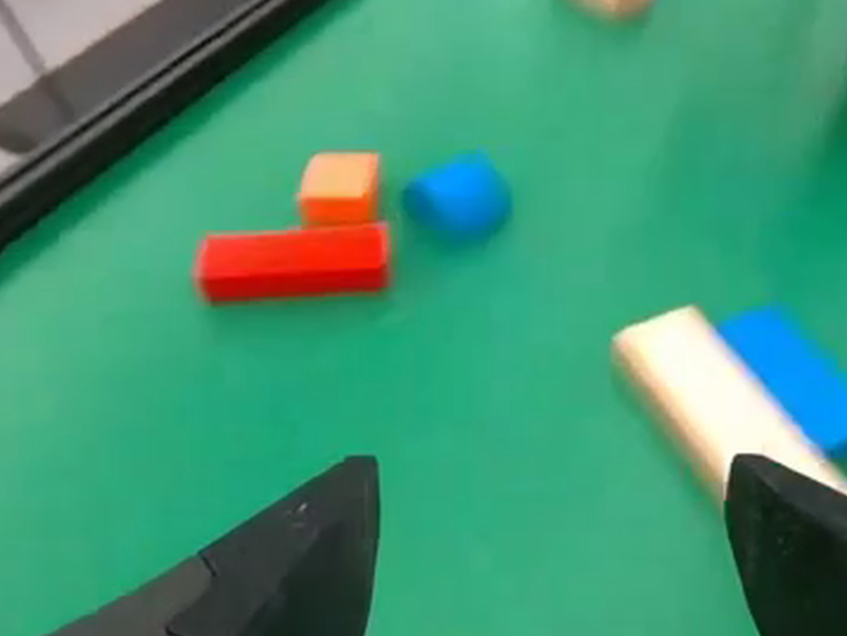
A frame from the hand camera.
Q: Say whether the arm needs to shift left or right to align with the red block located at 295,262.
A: left
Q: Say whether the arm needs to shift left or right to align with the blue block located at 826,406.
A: right
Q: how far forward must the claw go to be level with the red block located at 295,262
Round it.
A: 20 centimetres
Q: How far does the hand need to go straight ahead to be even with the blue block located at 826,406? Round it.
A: 14 centimetres
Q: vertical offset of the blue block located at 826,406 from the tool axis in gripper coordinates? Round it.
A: 4 centimetres down
